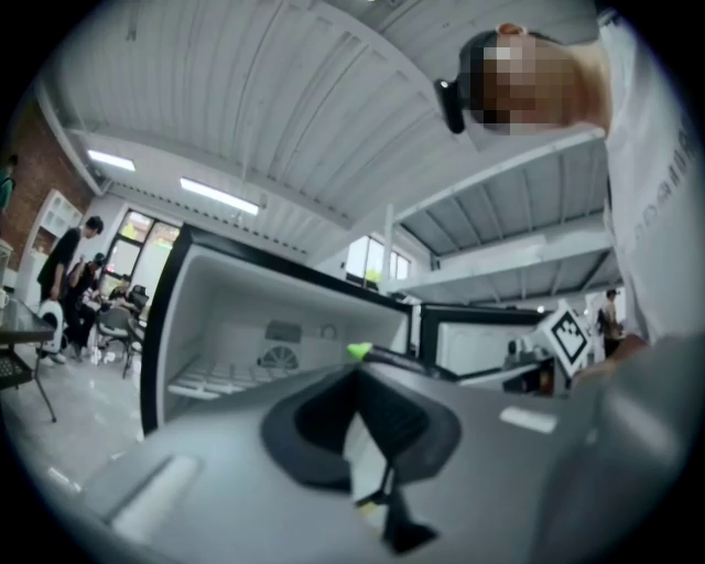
1. How far away does pixel x=271, y=221 sit from the point where this was shot?
283 centimetres
2. If I'm looking through this camera, how far away is pixel x=294, y=248?
379 centimetres
3. Which of pixel x=473, y=313 and pixel x=452, y=289 is at the front, depth-wise?
Pixel x=473, y=313
4. Pixel x=300, y=228 farther than pixel x=368, y=225 by?
67 centimetres
5. Find the depth of pixel x=305, y=364.
39 centimetres
6. How much distance lies between pixel x=271, y=221 and pixel x=473, y=313, point to point?
333 centimetres
